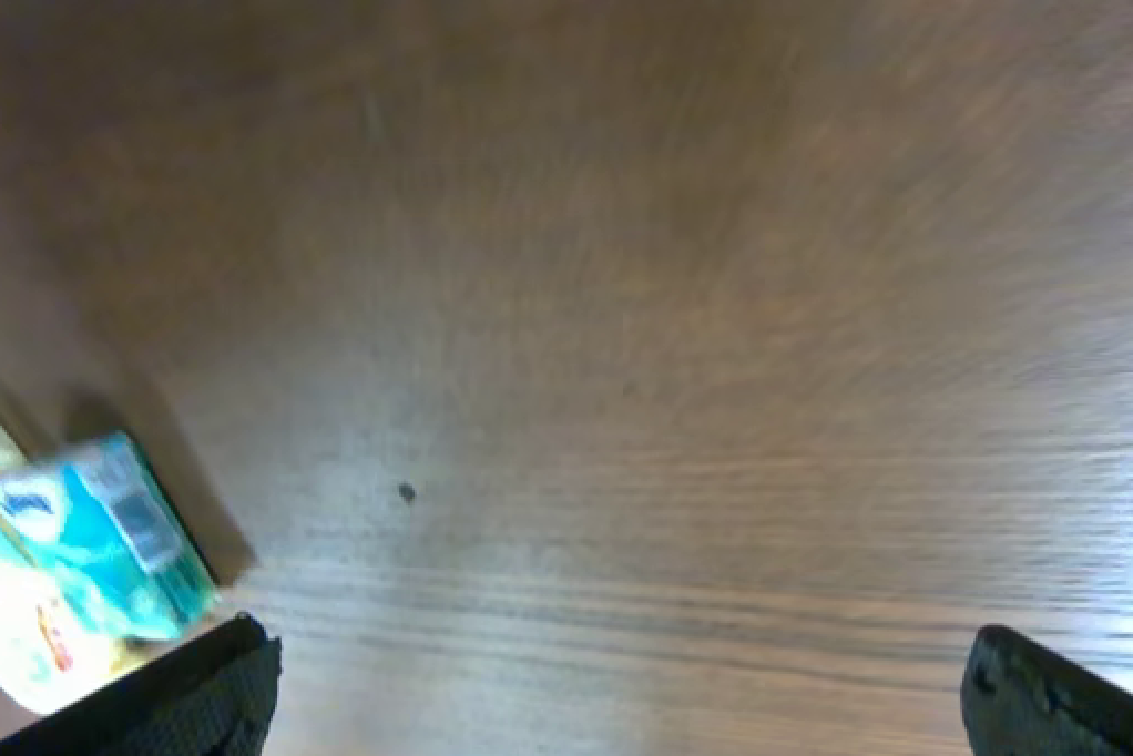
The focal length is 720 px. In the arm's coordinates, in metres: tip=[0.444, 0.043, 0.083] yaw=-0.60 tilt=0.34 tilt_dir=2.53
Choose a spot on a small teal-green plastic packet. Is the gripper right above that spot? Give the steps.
Small teal-green plastic packet: pixel (83, 506)
Spot straight below the gripper: (742, 403)
Gap right in the image ≈ -0.216 m
Gap up in the image ≈ -0.063 m
Image right, in the arm's axes = (cos(yaw), sin(yaw)) = (cos(-0.60), sin(-0.60)) = (0.825, -0.565)
Image up, in the arm's axes = (-sin(yaw), cos(yaw)) = (0.565, 0.825)
Move = gap right · image right + gap up · image up = -0.216 · (0.825, -0.565) + (-0.063) · (0.565, 0.825) = (-0.214, 0.070) m
New position = tip + move = (0.444, 0.043) + (-0.214, 0.070) = (0.230, 0.113) m
Distance to move = √((-0.214)² + 0.070²) = 0.225 m
Lined up (within 0.02 m)? 0.225 ≥ 0.02, so no
